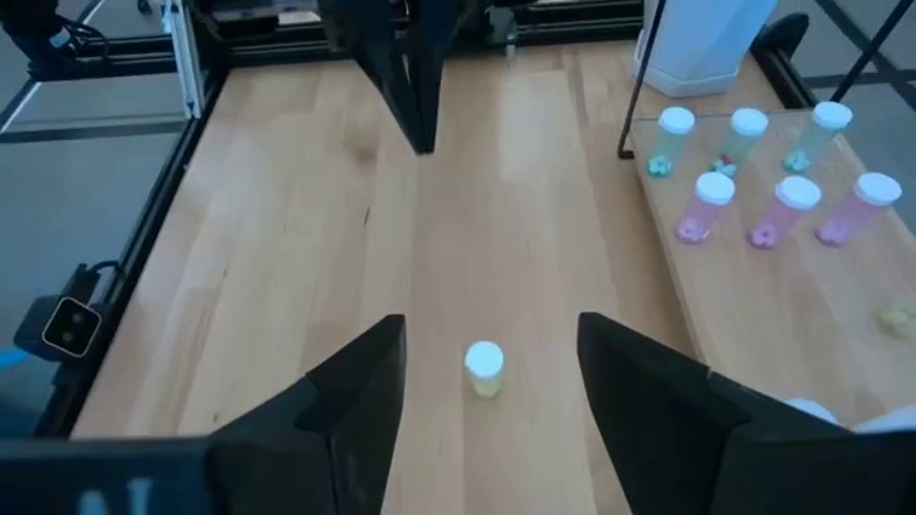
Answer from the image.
Which of the small whitish cylindrical bottle seen at 832,115 or the small yellowish medicine bottle seen at 484,352 survives longer if the picture is cropped upward from its bottom? The small whitish cylindrical bottle.
Which direction should the small whitish cylindrical bottle seen at 832,115 be nudged, left or right, to bring it sideways toward the small yellowish medicine bottle seen at 484,352 in the picture? Left.
If the small whitish cylindrical bottle seen at 832,115 is dragged toward the small yellowish medicine bottle seen at 484,352, which side of the small whitish cylindrical bottle seen at 832,115 trails, left or right? Right.
Measuring in pixels up from the bottom edge of the photo, is the small yellowish medicine bottle seen at 484,352 at a greater height than the small whitish cylindrical bottle seen at 832,115? No.
